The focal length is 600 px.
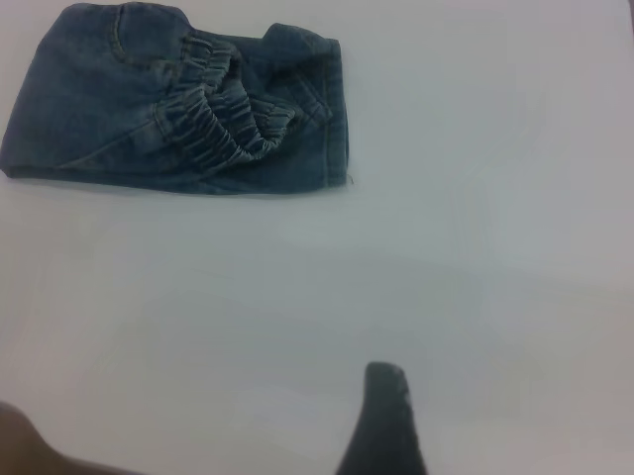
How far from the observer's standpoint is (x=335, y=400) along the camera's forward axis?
1.355ft

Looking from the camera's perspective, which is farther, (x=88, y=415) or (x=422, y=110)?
(x=422, y=110)

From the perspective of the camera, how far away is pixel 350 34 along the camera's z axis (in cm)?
61.3

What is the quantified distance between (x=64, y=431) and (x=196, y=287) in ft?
0.431

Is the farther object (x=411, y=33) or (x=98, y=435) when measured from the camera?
(x=411, y=33)

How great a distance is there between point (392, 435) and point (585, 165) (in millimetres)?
489

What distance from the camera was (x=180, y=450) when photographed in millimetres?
398

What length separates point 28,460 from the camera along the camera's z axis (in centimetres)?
39.7

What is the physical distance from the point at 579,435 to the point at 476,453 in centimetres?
7.0

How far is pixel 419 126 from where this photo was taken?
0.544 metres

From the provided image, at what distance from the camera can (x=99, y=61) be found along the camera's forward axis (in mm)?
529

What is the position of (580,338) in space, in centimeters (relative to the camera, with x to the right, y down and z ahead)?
(19.3, 6.9, 43.7)

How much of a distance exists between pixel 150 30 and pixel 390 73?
0.735 ft

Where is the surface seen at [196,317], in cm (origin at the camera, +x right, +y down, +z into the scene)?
(-8.5, 5.5, 44.6)

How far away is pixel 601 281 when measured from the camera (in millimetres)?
461

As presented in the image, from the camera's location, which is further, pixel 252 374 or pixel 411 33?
pixel 411 33

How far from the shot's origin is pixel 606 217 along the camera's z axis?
1.613 ft

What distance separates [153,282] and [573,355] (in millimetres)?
312

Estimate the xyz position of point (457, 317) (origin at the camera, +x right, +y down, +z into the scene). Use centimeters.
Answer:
(10.7, 5.5, 44.4)

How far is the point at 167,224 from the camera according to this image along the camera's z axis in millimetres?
489

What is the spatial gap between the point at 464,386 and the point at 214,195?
0.809 feet
